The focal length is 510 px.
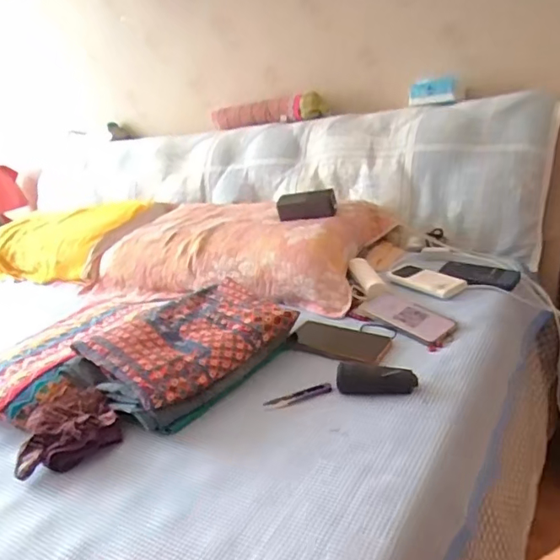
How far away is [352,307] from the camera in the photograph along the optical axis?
0.97 m

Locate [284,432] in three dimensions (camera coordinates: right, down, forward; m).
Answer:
(0.006, 0.201, 0.680)

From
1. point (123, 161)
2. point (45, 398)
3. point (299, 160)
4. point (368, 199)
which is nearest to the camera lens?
point (45, 398)

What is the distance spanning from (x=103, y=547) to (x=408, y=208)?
3.059ft

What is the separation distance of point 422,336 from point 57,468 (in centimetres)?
57.6

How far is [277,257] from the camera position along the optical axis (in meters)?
1.05

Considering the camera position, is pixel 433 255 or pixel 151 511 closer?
pixel 151 511

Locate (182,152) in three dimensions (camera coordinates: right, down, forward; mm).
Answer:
(-314, -412, 1659)

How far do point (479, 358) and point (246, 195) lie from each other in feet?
3.09

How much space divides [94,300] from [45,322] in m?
0.14

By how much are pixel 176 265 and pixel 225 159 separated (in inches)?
19.46

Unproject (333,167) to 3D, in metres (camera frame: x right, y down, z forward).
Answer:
(0.138, -0.290, 1.326)

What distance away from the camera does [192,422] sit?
2.369 ft

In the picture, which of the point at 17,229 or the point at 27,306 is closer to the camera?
the point at 27,306

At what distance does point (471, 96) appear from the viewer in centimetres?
123.2

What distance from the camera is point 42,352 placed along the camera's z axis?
86.3cm

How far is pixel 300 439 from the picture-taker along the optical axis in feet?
2.17

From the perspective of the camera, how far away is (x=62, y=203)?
1952mm

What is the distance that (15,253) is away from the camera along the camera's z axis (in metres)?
1.49

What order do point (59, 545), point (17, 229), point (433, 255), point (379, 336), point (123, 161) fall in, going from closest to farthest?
point (59, 545)
point (379, 336)
point (433, 255)
point (17, 229)
point (123, 161)

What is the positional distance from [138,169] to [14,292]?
580 millimetres

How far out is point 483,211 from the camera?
113.8 cm

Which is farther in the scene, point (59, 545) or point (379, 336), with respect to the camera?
point (379, 336)
